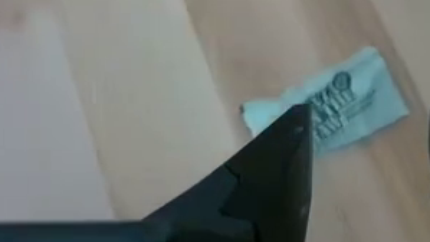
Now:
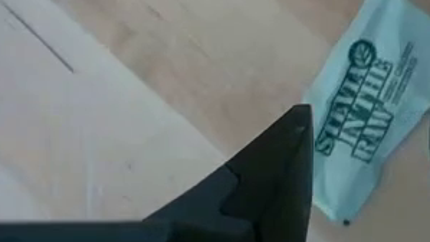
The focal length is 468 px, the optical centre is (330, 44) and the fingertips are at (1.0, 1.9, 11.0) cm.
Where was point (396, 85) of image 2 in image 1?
[353, 110]
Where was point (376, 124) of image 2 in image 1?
[328, 126]
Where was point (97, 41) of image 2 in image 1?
out of view
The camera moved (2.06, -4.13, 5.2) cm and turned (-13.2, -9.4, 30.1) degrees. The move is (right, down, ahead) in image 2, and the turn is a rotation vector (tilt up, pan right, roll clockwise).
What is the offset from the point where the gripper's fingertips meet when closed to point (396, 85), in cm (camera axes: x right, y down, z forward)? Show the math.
In image 1: (353, 110)
Lens distortion: small
With the camera's turn undone = (353, 110) rotated by (13.2, 9.4, -30.1) degrees = (431, -35)
Parallax in y = -35 - 85 = -120 px
Pixels from centre = -35 - 44 = -79 px
Depth = (focal length * move down - pixels from centre * move ahead) / parallax = (468 * (-4.13) - (-79) * 5.2) / (-120) = (-1932.84 - (-410.8)) / (-120) = -1522.04 / (-120) = 12.7 cm
Right of the camera = (x - centre x) * depth / focal length = (396 - 330) * 12.7 / 468 = 1.8 cm
Down from the camera = (y - centre y) * depth / focal length = (85 - 44) * 12.7 / 468 = 1.1 cm
From the fingertips = (right, down, depth) - fingertips = (1.8, 1.1, 12.7) - (1.0, 1.9, 11.0) = (0.8, -0.8, 1.7) cm
Would the fingertips close on that exact spot? no
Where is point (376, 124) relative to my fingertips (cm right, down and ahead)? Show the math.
In image 1: (328, 126)
Lens distortion: small
With the camera's turn undone = (328, 126) rotated by (13.2, 9.4, -30.1) degrees = (416, -8)
Parallax in y = -8 - 124 = -132 px
Pixels from centre = -8 - 44 = -52 px
Depth = (focal length * move down - pixels from centre * move ahead) / parallax = (468 * (-4.13) - (-52) * 5.2) / (-132) = (-1932.84 - (-270.4)) / (-132) = -1662.44 / (-132) = 12.6 cm
Right of the camera = (x - centre x) * depth / focal length = (376 - 330) * 12.6 / 468 = 1.2 cm
Down from the camera = (y - centre y) * depth / focal length = (124 - 44) * 12.6 / 468 = 2.2 cm
From the fingertips = (right, down, depth) - fingertips = (1.2, 2.2, 12.6) - (1.0, 1.9, 11.0) = (0.2, 0.3, 1.6) cm
Would the fingertips close on that exact spot? maybe
